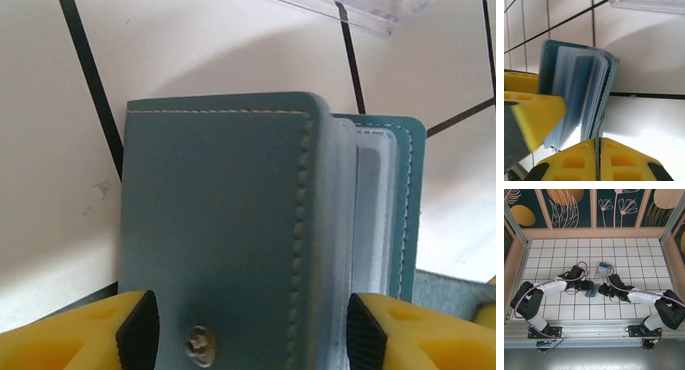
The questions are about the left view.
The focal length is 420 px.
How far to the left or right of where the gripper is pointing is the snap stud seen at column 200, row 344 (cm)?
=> 1.2 centimeters left
